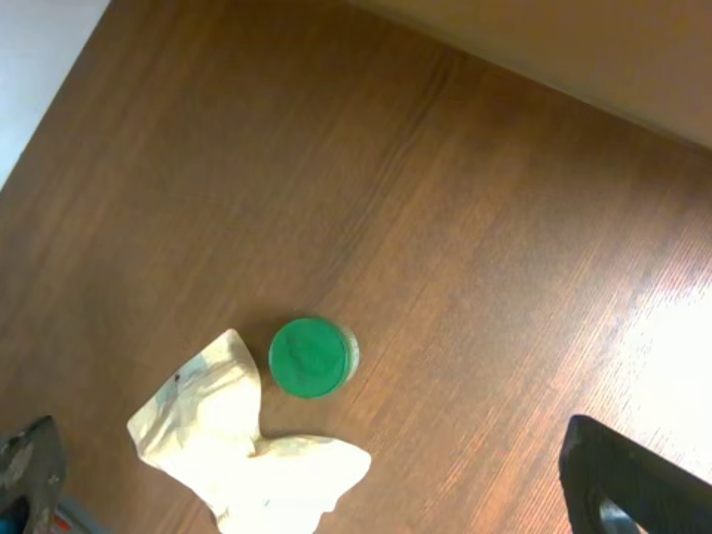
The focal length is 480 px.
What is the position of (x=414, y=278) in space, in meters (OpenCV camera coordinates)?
(0.056, 0.011, 0.474)

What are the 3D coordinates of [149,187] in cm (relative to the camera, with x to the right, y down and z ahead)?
(-23.4, -9.0, 52.5)

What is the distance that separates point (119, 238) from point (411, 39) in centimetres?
38.4

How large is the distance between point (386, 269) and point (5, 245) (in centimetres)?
45.5

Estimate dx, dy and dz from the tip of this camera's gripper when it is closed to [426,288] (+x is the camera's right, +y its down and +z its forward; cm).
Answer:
(7.5, -1.4, 37.7)

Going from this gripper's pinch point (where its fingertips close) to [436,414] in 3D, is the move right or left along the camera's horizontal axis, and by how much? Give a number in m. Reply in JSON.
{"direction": "right", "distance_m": 0.082}

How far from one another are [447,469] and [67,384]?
412 millimetres

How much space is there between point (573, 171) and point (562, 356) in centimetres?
17.2

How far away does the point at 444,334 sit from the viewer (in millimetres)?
464

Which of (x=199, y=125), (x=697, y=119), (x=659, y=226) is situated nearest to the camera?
(x=697, y=119)

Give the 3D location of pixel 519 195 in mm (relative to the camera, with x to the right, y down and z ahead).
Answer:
(154, -69, 471)

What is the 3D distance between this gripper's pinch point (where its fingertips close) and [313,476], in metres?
0.370

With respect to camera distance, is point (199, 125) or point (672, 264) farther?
point (199, 125)

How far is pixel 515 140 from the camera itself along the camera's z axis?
47.7cm

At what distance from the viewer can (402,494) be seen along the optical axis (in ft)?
1.478

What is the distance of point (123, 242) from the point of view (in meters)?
0.520

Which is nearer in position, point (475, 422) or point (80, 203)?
point (475, 422)

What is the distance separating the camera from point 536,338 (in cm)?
45.3

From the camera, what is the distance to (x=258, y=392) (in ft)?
1.531

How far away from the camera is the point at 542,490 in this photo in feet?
1.433

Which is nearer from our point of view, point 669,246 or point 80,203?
point 669,246

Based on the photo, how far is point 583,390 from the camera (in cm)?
44.3

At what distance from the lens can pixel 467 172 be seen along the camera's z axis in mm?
480

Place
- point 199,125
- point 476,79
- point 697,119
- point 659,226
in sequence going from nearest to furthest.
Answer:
point 697,119 → point 659,226 → point 476,79 → point 199,125

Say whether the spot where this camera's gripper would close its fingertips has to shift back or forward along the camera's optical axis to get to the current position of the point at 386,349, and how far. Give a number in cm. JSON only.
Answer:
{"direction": "forward", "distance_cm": 37.5}

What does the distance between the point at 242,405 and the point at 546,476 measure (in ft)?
0.923

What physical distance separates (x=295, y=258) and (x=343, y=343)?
132mm
